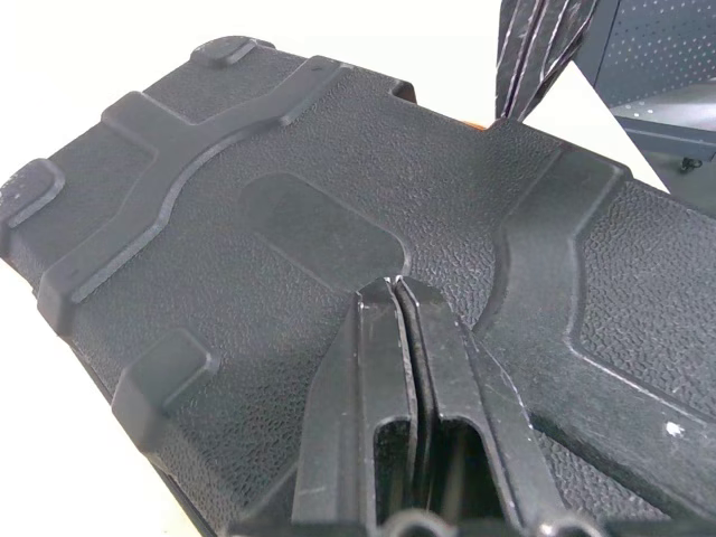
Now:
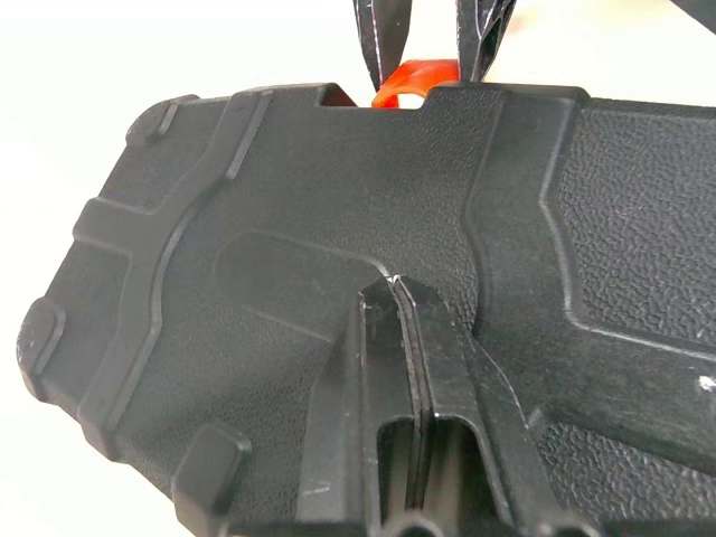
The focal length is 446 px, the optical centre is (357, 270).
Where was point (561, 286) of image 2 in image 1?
[568, 314]
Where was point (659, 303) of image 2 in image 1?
[648, 355]
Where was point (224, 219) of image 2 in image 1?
[265, 155]
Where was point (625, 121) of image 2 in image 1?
[661, 203]
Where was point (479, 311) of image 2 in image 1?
[486, 311]
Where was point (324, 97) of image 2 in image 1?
[399, 90]
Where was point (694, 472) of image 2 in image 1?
[640, 500]
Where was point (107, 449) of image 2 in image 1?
[61, 319]
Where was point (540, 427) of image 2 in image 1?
hidden
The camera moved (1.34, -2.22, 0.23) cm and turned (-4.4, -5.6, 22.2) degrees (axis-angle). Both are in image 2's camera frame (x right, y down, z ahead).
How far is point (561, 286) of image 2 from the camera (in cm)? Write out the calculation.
In image 1: (568, 314)
Lens distortion: small
Corrected for the turn = (568, 314) rotated by (4.4, 5.6, -22.2) degrees = (618, 186)
Parallax in y = 186 - 286 = -100 px
Pixels from centre = 186 - 270 = -84 px
Depth = (focal length · move down - pixels from centre · move ahead) / parallax = (446 · (-2.22) - (-84) · 0.23) / (-100) = (-990.12 - (-19.32)) / (-100) = -970.8 / (-100) = 9.7 cm
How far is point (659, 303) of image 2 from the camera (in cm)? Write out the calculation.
In image 1: (648, 355)
Lens distortion: small
Corrected for the turn = (648, 355) rotated by (4.4, 5.6, -22.2) degrees = (718, 193)
Parallax in y = 193 - 303 = -110 px
Pixels from centre = 193 - 270 = -77 px
Depth = (focal length · move down - pixels from centre · move ahead) / parallax = (446 · (-2.22) - (-77) · 0.23) / (-110) = (-990.12 - (-17.71)) / (-110) = -972.41 / (-110) = 8.8 cm
